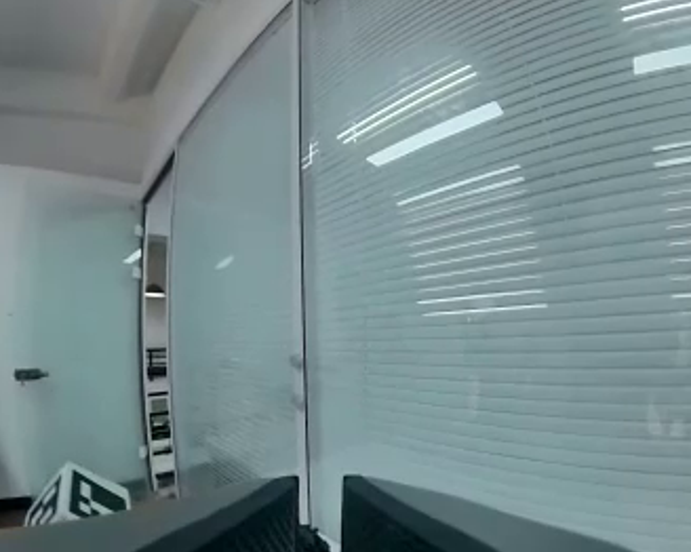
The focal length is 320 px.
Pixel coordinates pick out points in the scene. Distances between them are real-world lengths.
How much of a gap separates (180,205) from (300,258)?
4.020 ft

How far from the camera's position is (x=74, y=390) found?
1881 mm

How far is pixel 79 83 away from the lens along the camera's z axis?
2376mm

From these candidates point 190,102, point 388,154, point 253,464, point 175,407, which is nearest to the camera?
point 388,154

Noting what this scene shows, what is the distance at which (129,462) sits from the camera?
2.022 meters

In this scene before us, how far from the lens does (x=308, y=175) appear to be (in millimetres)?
821

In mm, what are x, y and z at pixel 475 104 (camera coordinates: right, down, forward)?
(231, -312, 533)

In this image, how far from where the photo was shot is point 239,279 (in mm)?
1035

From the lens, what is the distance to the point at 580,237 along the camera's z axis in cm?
40.0

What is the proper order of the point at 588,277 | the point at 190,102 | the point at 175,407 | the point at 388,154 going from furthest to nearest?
the point at 190,102, the point at 175,407, the point at 388,154, the point at 588,277

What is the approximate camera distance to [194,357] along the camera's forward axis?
128.6 cm

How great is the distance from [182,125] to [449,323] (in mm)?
2122

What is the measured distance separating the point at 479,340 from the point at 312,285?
0.408m

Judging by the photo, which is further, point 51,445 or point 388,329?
point 51,445

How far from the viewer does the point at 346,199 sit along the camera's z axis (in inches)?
28.28

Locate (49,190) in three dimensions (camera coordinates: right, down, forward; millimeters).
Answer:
(-2458, -821, 2074)

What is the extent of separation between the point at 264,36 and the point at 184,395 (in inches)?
66.20

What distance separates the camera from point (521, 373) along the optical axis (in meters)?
0.426

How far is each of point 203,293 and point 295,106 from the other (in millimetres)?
814

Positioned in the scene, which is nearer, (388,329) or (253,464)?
(388,329)

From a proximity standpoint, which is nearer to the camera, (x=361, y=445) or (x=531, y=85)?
(x=531, y=85)

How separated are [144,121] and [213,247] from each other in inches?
104.86

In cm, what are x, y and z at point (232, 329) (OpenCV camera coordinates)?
(-38.6, 17.8, 103.5)
